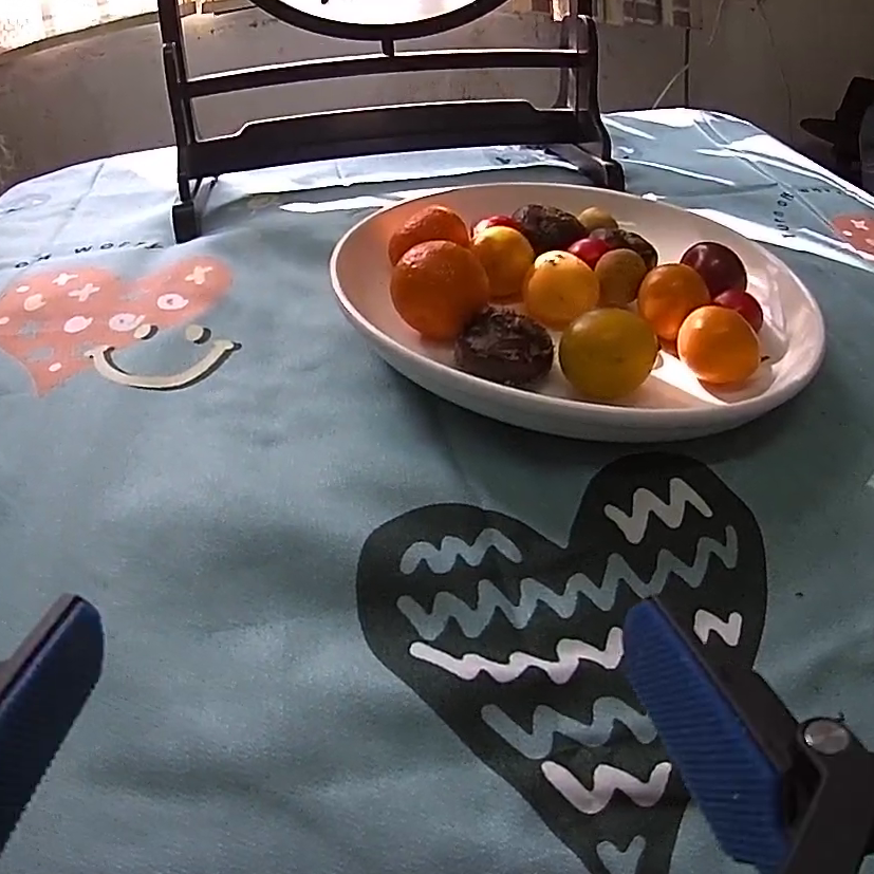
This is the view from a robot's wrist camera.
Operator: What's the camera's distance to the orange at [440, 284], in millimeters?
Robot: 281
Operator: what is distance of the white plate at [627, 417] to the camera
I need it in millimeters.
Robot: 210
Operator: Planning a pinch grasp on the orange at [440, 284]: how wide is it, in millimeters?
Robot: 41
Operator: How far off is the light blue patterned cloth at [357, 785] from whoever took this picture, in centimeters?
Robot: 15.3
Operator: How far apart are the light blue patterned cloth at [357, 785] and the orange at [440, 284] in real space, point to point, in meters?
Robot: 0.205
